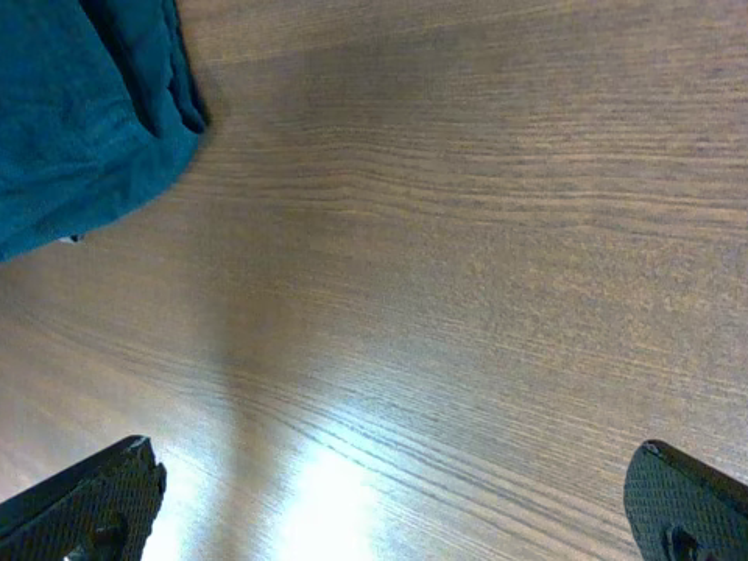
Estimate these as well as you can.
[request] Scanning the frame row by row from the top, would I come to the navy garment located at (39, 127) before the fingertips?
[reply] yes
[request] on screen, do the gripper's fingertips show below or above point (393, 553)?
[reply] above
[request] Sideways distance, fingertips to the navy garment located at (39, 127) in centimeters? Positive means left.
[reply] 28.5
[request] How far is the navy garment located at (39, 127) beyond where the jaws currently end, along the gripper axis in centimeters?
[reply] 34.1
